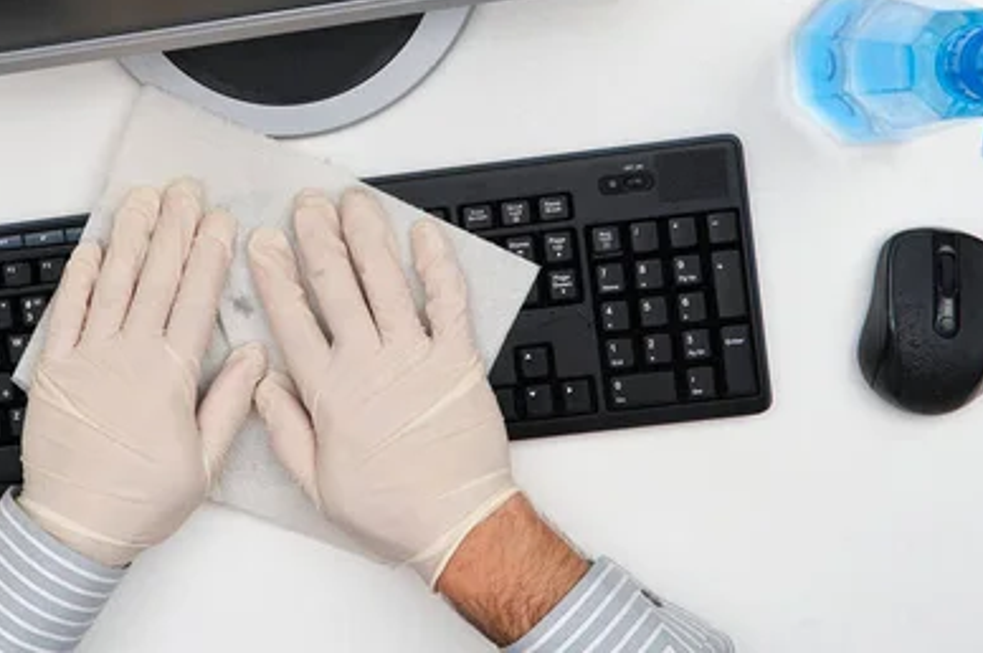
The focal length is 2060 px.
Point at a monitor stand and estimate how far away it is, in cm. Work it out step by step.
Position in the image: (307, 72)
Opposite edges: (140, 82), (454, 41)
Span in pixels = √((454 - 140)² + (82 - 41)²) = 317 px
Real span ≈ 16.8 cm
Depth = focal length × real span / span in pixels = 2060 × 16.8 / 317 = 109.2 cm
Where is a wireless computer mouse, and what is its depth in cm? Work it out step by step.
Position in the image: (933, 320)
Opposite edges: (918, 413), (946, 231)
Span in pixels = √((946 - 918)² + (413 - 231)²) = 184 px
Real span ≈ 9.4 cm
Depth = focal length × real span / span in pixels = 2060 × 9.4 / 184 = 105.2 cm
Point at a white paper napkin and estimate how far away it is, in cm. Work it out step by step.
Position in the image: (241, 312)
Opposite edges: (140, 94), (348, 545)
Span in pixels = √((348 - 140)² + (545 - 94)²) = 497 px
Real span ≈ 26.3 cm
Depth = focal length × real span / span in pixels = 2060 × 26.3 / 497 = 109.0 cm
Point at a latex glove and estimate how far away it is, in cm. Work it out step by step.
Position in the image: (381, 383)
Opposite edges: (315, 196), (437, 575)
Span in pixels = √((437 - 315)² + (575 - 196)²) = 398 px
Real span ≈ 20.7 cm
Depth = focal length × real span / span in pixels = 2060 × 20.7 / 398 = 107.1 cm
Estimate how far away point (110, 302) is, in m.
1.082
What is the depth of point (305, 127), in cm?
108.9
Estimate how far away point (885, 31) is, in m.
1.032
